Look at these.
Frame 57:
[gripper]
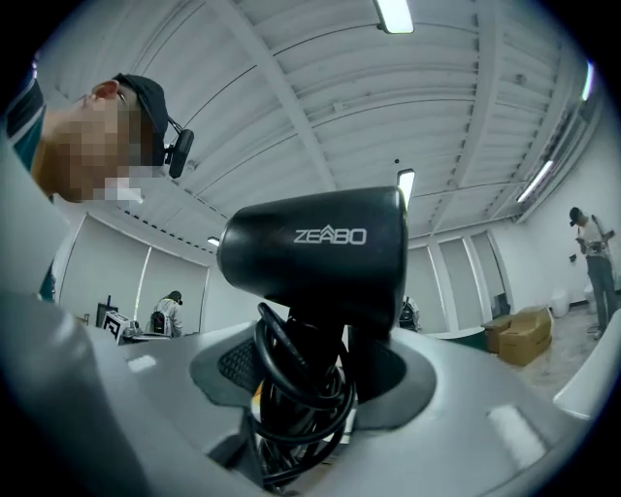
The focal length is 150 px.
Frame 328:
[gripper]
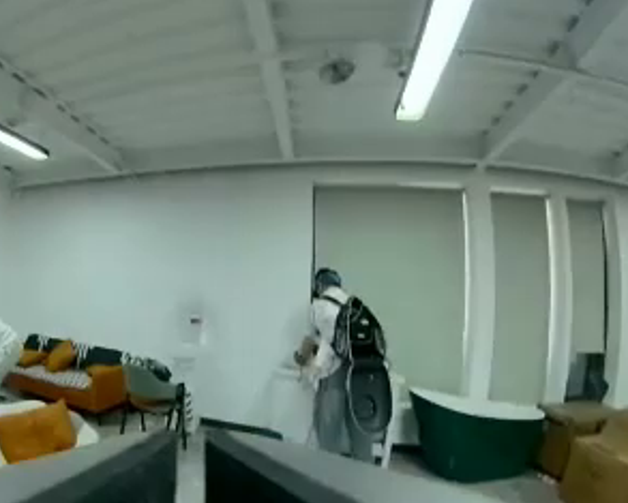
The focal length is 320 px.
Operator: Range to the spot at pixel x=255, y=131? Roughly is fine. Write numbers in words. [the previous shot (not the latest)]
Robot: one hundred seventeen centimetres
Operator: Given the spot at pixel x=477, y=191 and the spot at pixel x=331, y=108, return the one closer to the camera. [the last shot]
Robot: the spot at pixel x=331, y=108
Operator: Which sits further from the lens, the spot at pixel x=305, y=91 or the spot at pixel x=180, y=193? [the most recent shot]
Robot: the spot at pixel x=180, y=193
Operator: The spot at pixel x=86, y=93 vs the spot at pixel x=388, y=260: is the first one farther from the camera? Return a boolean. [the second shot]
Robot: false
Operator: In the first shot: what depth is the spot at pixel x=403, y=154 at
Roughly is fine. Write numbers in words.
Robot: one hundred forty-one centimetres
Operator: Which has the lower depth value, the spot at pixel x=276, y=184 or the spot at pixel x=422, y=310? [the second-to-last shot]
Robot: the spot at pixel x=276, y=184
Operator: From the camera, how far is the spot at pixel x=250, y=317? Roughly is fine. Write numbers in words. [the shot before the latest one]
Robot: four hundred two centimetres
